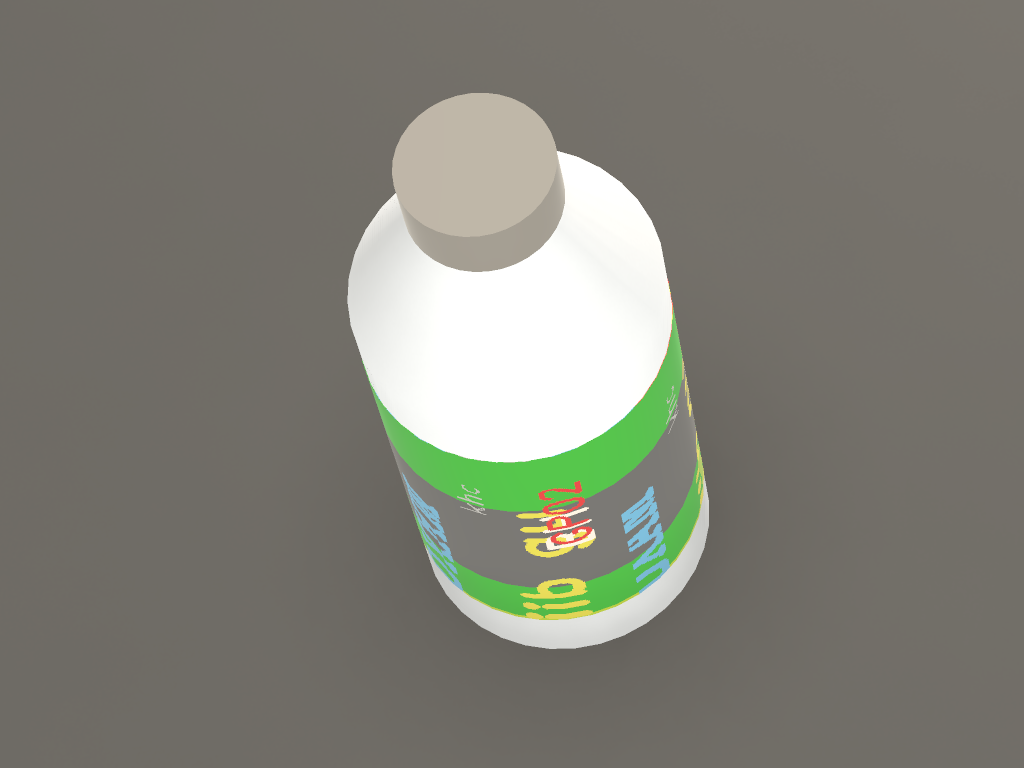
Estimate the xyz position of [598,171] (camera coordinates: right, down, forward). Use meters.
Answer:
(0.016, -0.041, 0.782)

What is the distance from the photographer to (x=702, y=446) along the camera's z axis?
87.2 cm

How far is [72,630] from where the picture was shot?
0.870m

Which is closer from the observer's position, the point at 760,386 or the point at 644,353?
the point at 644,353

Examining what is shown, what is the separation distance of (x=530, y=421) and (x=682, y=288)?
134mm

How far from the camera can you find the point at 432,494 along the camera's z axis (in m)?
0.805

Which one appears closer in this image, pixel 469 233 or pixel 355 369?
pixel 469 233

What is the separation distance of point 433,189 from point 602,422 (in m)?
0.064

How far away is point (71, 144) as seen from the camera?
92.6 centimetres

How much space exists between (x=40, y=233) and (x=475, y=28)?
10.8 centimetres

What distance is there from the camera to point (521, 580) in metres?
0.825

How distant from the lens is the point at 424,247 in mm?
743

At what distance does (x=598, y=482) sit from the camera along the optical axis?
79.2 cm

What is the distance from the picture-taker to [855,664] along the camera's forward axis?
2.771ft

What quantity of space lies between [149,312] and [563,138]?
0.326 ft

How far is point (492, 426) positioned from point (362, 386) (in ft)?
0.422

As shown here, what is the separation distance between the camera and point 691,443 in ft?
2.710

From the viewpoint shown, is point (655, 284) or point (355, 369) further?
point (355, 369)

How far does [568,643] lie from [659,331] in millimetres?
102

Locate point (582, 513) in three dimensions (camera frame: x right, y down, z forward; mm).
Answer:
(14, 25, 800)

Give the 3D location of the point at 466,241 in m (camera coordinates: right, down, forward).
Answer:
(-0.008, -0.025, 0.732)
